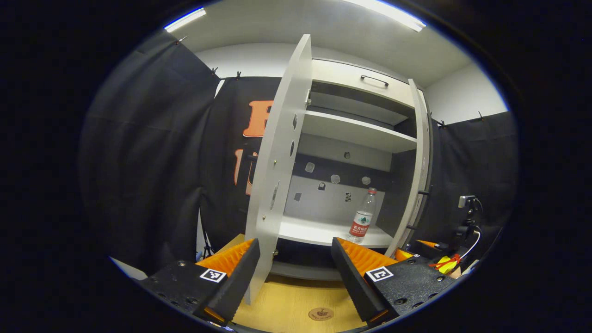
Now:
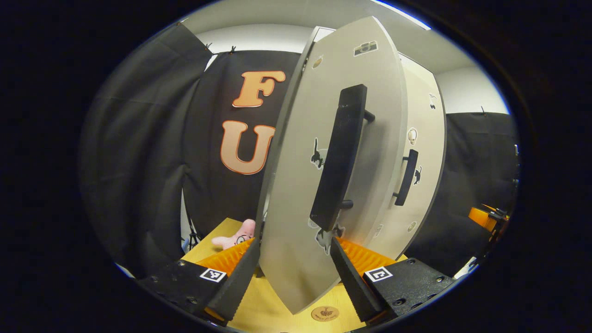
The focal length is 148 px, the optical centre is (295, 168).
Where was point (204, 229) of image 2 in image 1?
[218, 243]
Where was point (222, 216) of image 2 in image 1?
[235, 232]
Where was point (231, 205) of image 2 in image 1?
[243, 223]
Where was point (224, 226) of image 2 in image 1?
[235, 241]
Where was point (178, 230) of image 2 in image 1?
[194, 243]
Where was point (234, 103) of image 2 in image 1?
[244, 133]
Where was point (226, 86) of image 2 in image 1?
[235, 114]
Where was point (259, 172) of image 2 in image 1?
hidden
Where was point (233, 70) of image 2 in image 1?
[241, 97]
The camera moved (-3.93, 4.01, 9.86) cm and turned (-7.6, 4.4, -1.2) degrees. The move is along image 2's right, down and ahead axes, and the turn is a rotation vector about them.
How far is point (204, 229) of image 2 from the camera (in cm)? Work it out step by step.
In image 1: (218, 243)
Lens distortion: too large to triangulate
Estimated depth ≈ 77.6 cm
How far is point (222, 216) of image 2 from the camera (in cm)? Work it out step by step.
In image 1: (235, 232)
Lens distortion: too large to triangulate
Estimated depth ≈ 81.7 cm
